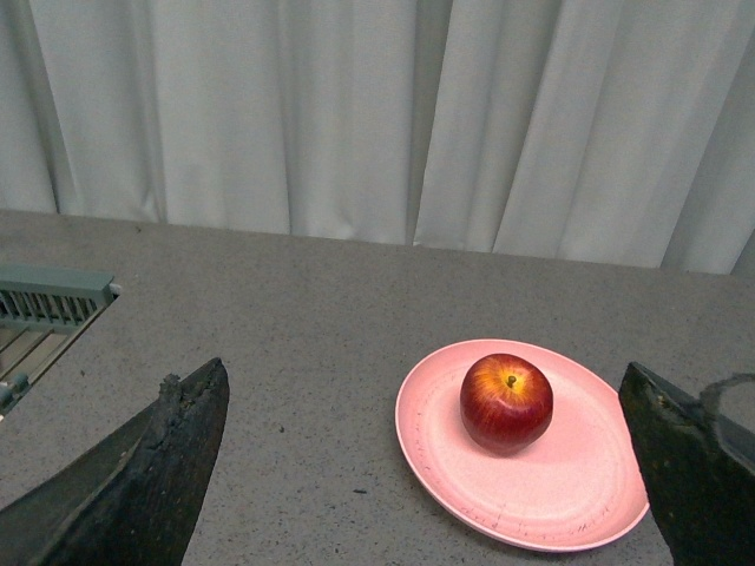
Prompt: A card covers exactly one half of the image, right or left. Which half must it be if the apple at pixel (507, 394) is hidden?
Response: right

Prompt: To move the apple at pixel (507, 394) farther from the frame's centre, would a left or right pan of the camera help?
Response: left

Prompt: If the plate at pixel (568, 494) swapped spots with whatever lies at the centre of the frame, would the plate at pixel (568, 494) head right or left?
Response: left

